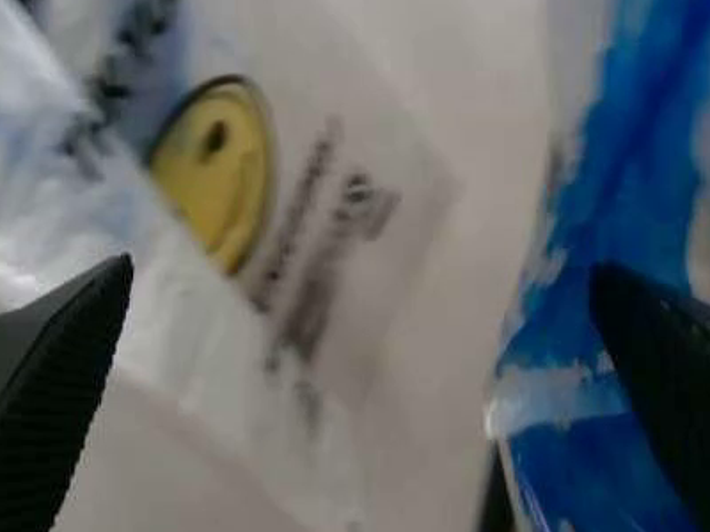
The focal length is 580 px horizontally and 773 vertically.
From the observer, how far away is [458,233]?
0.58 m

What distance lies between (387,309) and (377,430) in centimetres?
7.6

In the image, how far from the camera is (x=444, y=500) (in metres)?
0.53

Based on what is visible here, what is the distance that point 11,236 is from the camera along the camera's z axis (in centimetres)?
27.6

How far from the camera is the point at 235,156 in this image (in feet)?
1.29

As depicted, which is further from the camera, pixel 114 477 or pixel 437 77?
pixel 437 77

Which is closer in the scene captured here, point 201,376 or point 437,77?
point 201,376

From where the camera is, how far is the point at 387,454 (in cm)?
48.6

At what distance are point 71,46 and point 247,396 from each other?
191 mm

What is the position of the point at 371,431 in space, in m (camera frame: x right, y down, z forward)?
(0.014, 0.102, 0.477)

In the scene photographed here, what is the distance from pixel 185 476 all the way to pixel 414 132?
272 millimetres

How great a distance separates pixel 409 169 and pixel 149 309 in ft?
0.83

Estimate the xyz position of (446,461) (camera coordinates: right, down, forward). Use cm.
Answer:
(8.3, 13.5, 53.5)

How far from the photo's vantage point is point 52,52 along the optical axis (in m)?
0.33

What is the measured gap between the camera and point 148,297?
0.30 metres

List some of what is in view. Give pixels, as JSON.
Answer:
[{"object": "blue handle", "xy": [604, 250]}]

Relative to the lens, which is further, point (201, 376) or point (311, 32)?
point (311, 32)

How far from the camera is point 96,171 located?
0.31 metres
